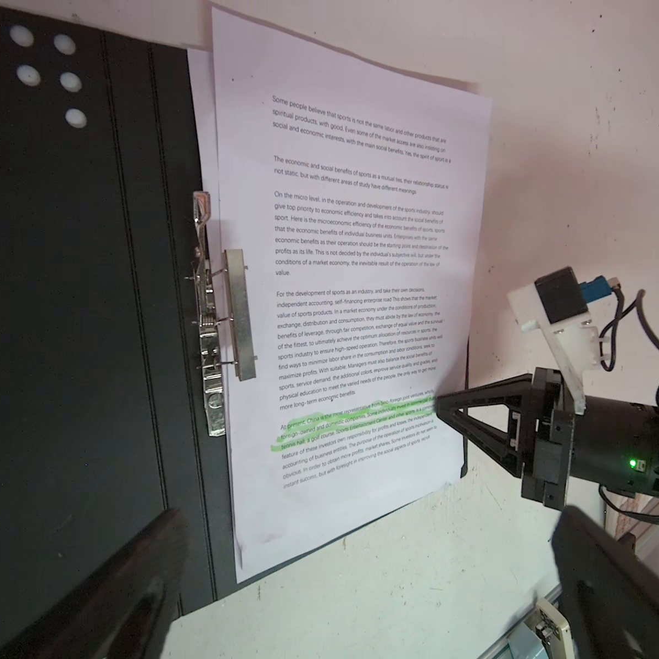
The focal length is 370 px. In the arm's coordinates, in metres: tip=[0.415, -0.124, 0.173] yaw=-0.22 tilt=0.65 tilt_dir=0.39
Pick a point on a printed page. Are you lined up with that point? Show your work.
Printed page: pixel (352, 147)
Spot straight below the gripper: (225, 388)
Offset right in the picture ~ 0.088 m
Offset up in the picture ~ 0.147 m
Picture right, in the arm's axes = (cos(yaw), sin(yaw)) = (cos(-0.22), sin(-0.22)) = (0.976, -0.218)
Picture up, in the arm's axes = (-sin(yaw), cos(yaw)) = (0.218, 0.976)
Move = offset right * picture right + offset up * picture up = 0.088 * (0.976, -0.218) + 0.147 * (0.218, 0.976) = (0.118, 0.124) m
Target = tip + move = (0.415, -0.124) + (0.118, 0.124) = (0.533, 0.000) m
Length of the move = sqrt(0.118**2 + 0.124**2) = 0.171 m
Lined up (within 0.02 m)? 0.171 >= 0.02, so no
